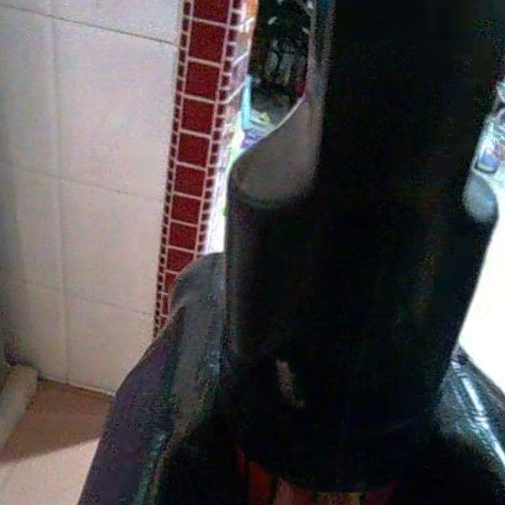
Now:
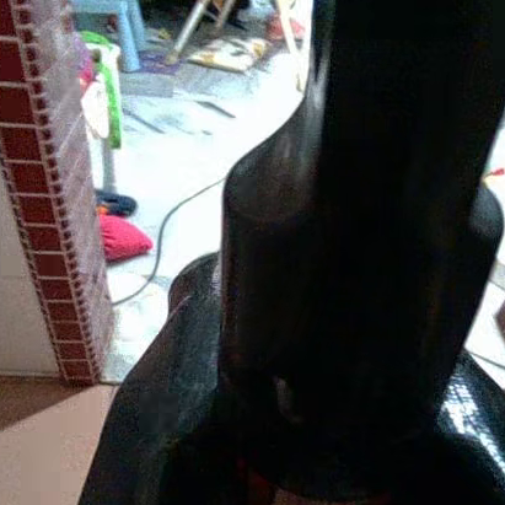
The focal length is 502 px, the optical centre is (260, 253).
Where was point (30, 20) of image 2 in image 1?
[221, 125]
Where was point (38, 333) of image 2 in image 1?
hidden
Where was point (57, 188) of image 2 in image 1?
[200, 247]
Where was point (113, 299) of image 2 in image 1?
hidden
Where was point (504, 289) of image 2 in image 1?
out of view
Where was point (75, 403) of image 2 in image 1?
hidden
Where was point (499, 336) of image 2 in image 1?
out of view
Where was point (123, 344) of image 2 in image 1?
hidden
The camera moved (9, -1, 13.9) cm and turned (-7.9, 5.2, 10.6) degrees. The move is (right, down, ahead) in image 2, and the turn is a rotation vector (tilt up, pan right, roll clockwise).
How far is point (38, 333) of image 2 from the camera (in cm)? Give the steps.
Same point in image 1: hidden, so can't triangulate
Estimated depth ≈ 86.0 cm
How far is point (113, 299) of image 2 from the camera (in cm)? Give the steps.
Same point in image 1: hidden, so can't triangulate
Estimated depth ≈ 110.2 cm
